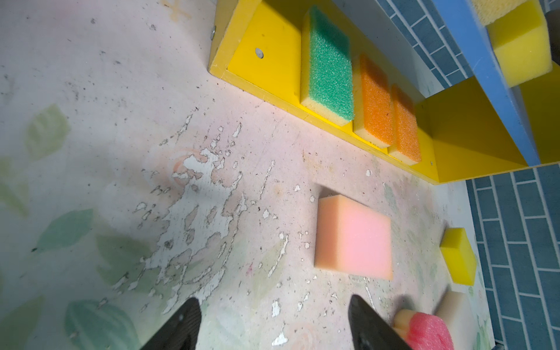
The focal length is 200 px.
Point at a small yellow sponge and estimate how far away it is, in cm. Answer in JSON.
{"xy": [459, 257], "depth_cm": 38.7}
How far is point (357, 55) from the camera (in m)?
0.285
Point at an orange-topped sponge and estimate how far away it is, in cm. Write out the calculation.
Location: (374, 122)
Endpoints: (372, 62), (374, 144)
Span in pixels = sqrt((374 - 372)^2 + (144 - 62)^2) = 82 px
Real span: about 11.7 cm
Depth = focal length * real span / span in pixels = 200 * 11.7 / 82 = 28.5 cm
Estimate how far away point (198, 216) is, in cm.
15.1
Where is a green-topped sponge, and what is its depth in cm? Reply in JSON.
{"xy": [325, 95], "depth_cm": 21.4}
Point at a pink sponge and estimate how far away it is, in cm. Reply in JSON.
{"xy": [421, 328], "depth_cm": 24.6}
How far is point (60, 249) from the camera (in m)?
0.108
